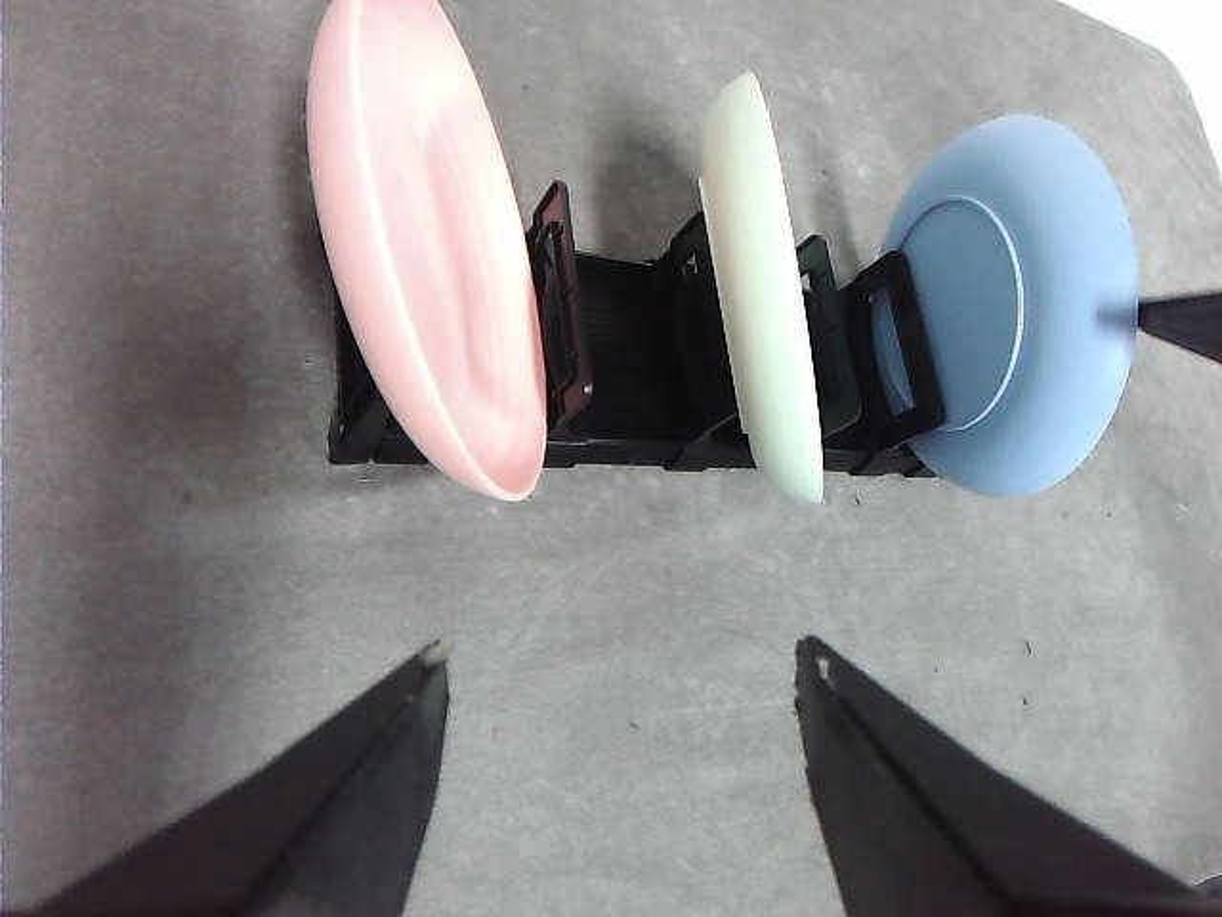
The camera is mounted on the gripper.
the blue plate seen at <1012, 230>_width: 10.8 cm
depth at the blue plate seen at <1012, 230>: 42.2 cm
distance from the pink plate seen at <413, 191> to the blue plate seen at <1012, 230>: 28.3 cm
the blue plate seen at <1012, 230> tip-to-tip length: 19.1 cm
